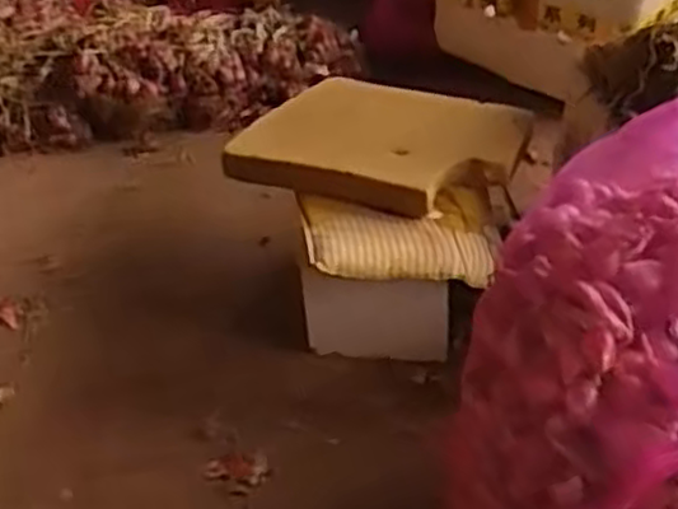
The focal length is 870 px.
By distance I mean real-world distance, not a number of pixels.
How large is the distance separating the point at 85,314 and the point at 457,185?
574mm

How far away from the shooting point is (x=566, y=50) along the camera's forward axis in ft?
5.213

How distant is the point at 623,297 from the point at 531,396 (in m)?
0.095

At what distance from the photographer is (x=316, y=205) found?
115.4cm

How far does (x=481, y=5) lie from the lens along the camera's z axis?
1.657m

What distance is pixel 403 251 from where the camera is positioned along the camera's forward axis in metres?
1.076

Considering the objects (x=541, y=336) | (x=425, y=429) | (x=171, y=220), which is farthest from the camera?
(x=171, y=220)

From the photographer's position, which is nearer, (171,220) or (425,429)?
(425,429)

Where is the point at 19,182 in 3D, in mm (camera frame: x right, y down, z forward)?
(-588, -134, 1634)

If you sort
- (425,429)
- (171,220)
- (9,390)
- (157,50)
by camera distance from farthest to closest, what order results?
(157,50) > (171,220) > (9,390) > (425,429)

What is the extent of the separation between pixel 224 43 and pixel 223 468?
2.948ft

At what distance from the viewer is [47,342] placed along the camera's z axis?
1255 millimetres

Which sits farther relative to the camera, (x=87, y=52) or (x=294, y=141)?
(x=87, y=52)

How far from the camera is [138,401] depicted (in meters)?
1.187

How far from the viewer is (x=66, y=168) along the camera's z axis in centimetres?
162.5

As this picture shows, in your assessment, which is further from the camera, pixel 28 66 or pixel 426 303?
pixel 28 66

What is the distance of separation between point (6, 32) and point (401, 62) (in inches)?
31.35

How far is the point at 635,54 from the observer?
112.7 centimetres

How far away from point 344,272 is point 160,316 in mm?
381

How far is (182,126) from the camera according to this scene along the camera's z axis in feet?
5.467

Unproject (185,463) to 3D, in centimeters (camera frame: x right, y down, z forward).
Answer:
(-18.7, 25.5, 109.3)

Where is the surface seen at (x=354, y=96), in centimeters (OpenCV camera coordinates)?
(2.3, -23.3, 126.7)

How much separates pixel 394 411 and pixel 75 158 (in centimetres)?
85.4
